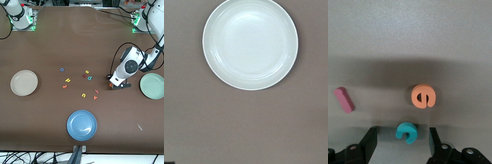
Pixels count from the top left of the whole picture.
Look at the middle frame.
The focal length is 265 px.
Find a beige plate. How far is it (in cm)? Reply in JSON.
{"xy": [250, 42], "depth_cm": 56.8}
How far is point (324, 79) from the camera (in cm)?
58.4
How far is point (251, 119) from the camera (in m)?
0.62
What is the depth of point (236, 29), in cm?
56.3
